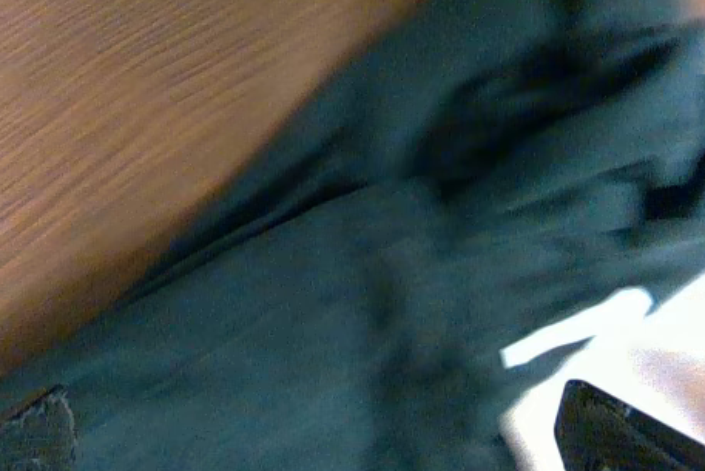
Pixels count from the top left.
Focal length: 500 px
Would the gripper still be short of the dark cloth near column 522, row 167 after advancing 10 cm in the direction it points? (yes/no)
yes
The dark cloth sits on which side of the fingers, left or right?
right
